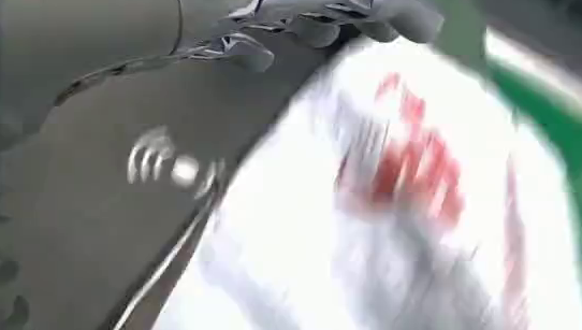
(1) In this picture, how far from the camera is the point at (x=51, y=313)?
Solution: Around 17.9 centimetres.
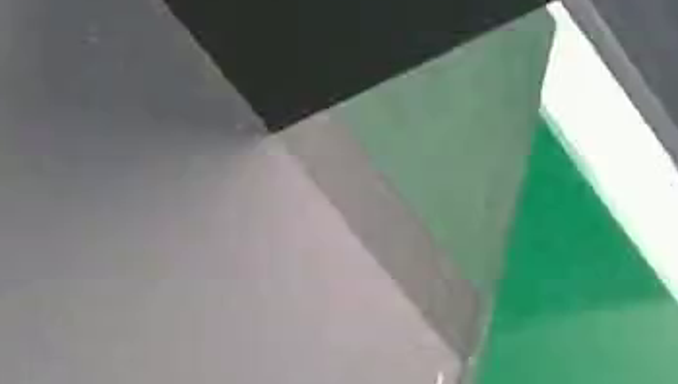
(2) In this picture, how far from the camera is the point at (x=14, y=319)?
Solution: Around 25.1 centimetres.
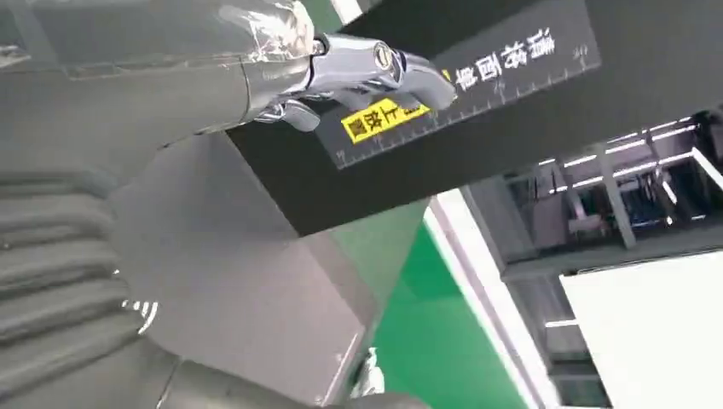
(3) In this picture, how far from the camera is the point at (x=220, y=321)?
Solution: Around 31.4 centimetres.
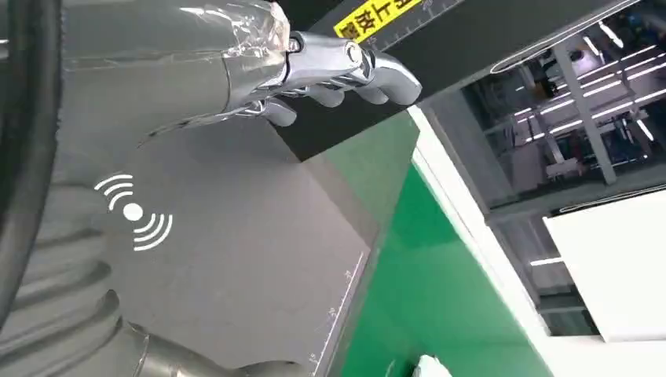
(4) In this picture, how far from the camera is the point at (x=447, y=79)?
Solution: Around 28.0 centimetres.
